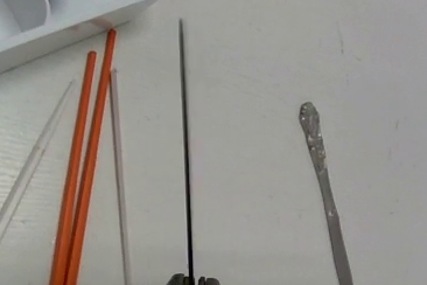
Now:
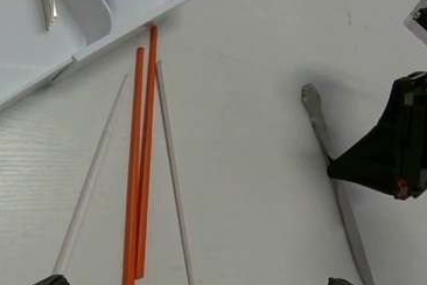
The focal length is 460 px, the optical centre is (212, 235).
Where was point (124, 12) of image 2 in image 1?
[73, 5]
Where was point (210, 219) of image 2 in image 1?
[163, 259]
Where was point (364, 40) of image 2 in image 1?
[356, 72]
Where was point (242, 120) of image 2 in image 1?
[211, 147]
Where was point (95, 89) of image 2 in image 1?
[28, 94]
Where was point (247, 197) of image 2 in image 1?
[211, 236]
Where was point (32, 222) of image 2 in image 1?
out of view
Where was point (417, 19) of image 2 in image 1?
moved
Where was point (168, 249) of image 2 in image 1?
out of view
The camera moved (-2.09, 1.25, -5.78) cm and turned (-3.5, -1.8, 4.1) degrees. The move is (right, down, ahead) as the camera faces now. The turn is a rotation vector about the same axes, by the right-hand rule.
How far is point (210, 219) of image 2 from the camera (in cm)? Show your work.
Match in image 1: (163, 259)
Lens distortion: small
With the camera's turn undone = (163, 259) rotated by (3.5, 1.8, -4.1) degrees = (178, 234)
Parallax in x = 178 - 210 = -32 px
Pixels from centre = 178 - 212 = -34 px
Depth = (focal length * move right - pixels from centre * move ahead) / parallax = (460 * (-2.09) - (-34) * (-5.78)) / (-32) = (-961.4 - 196.52) / (-32) = -1157.92 / (-32) = 36.2 cm
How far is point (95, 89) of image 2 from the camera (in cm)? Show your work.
Match in image 1: (28, 94)
Lens distortion: small
With the camera's turn undone = (28, 94) rotated by (3.5, 1.8, -4.1) degrees = (30, 78)
Parallax in x = 30 - 95 = -65 px
Pixels from centre = 30 - 212 = -182 px
Depth = (focal length * move right - pixels from centre * move ahead) / parallax = (460 * (-2.09) - (-182) * (-5.78)) / (-65) = (-961.4 - 1051.96) / (-65) = -2013.36 / (-65) = 31.0 cm
